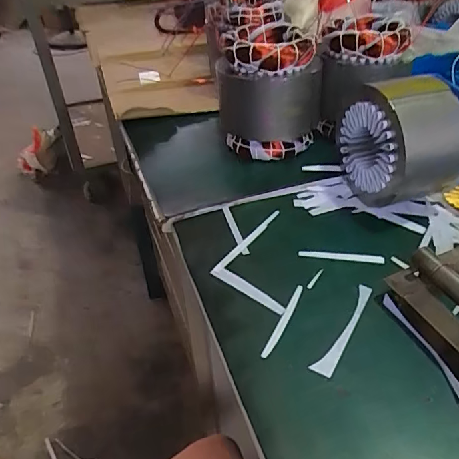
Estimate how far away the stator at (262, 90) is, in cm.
66.4
